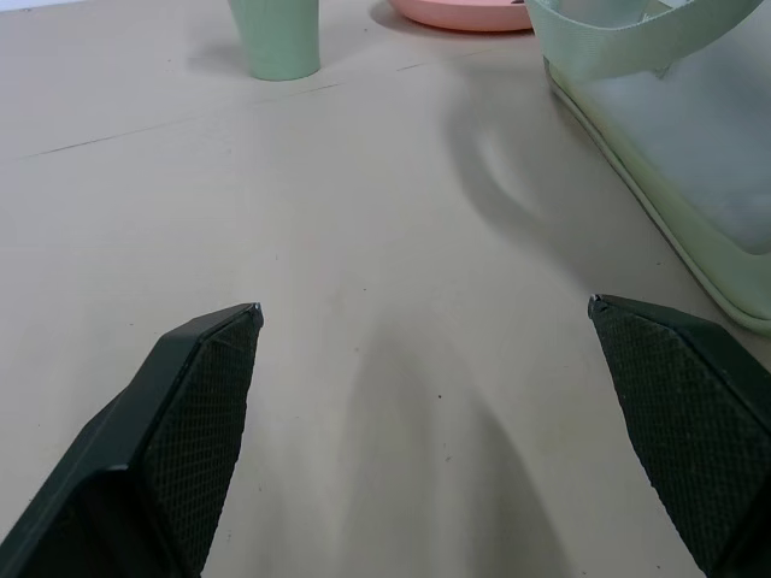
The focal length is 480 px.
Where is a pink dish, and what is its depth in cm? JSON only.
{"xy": [459, 21], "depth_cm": 35.7}
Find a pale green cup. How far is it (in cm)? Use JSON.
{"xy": [277, 29], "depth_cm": 30.1}
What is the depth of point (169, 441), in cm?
6.1
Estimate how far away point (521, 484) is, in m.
0.122
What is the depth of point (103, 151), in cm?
26.1
